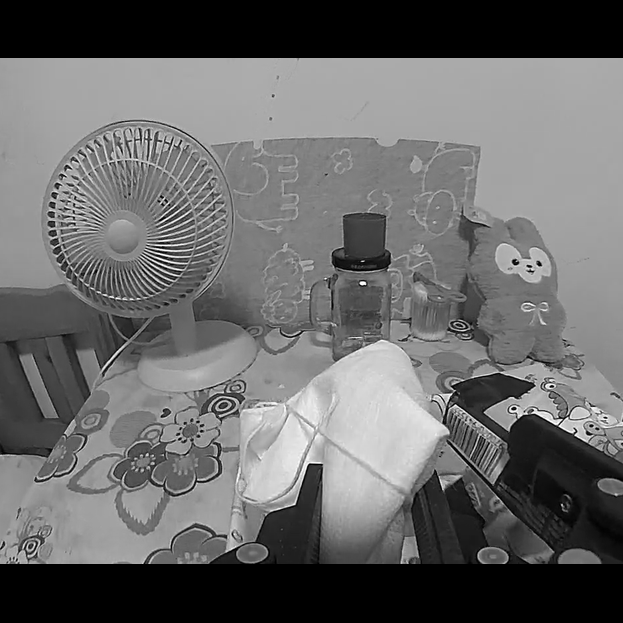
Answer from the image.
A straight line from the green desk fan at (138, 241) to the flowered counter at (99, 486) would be 24 cm long.
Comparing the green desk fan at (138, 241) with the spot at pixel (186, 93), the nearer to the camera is the green desk fan at (138, 241).
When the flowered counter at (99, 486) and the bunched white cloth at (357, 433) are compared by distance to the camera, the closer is the bunched white cloth.
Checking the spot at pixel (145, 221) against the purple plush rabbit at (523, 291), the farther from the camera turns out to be the purple plush rabbit at (523, 291).
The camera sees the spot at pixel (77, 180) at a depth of 35 cm.
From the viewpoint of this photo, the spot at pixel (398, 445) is 9 cm away.
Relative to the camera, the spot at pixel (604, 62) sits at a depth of 46 cm.
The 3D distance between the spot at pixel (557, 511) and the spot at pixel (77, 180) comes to 44 cm.
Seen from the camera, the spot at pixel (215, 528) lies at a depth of 30 cm.
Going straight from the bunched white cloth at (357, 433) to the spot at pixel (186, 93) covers 58 cm.
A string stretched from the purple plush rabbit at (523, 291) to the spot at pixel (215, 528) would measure 47 cm.
